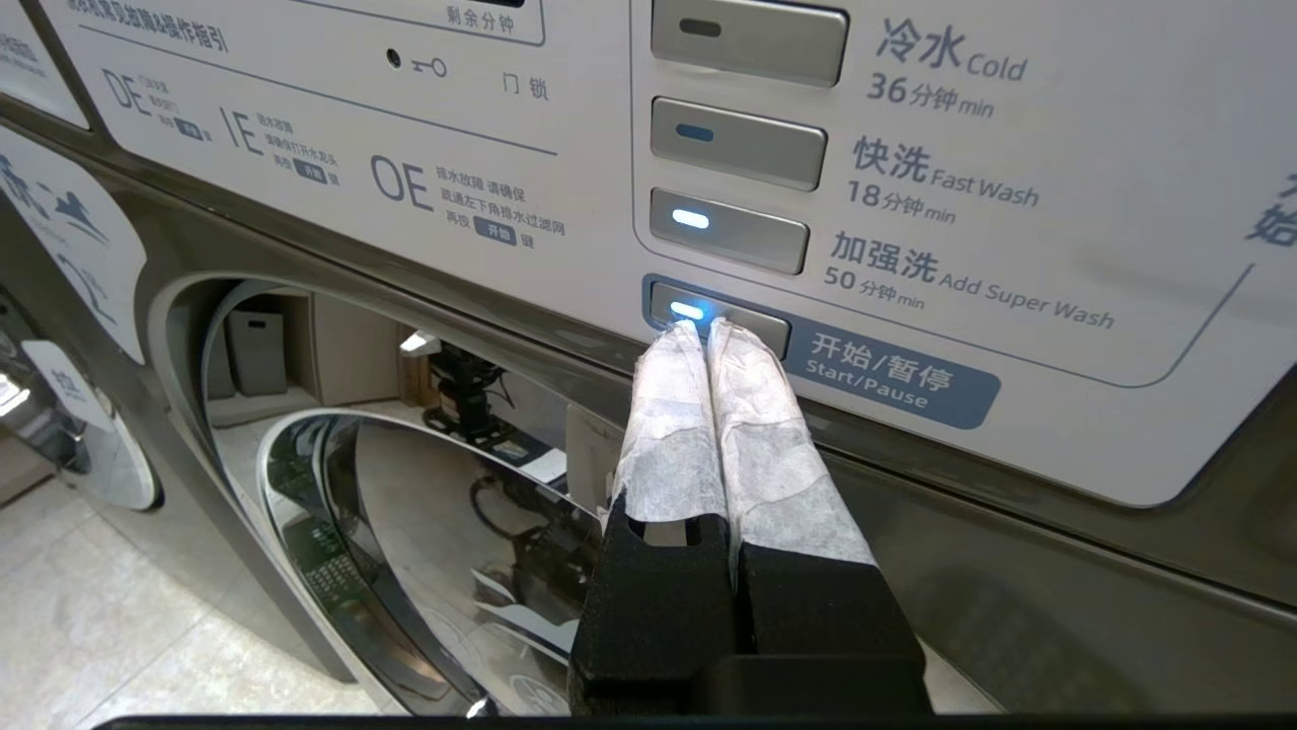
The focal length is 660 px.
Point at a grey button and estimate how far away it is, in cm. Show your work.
Location: (758, 148)
Opposite edges: (652, 126), (822, 161)
Size in the image = sqrt((822 - 652)^2 + (161 - 126)^2) = 174 px
Physical size ≈ 3.5 cm
Depth = focal length * physical size / size in the image = 660 * 3.5 / 174 = 13.3 cm
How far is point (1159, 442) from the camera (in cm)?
12.3
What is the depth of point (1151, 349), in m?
0.11
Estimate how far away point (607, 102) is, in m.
0.13
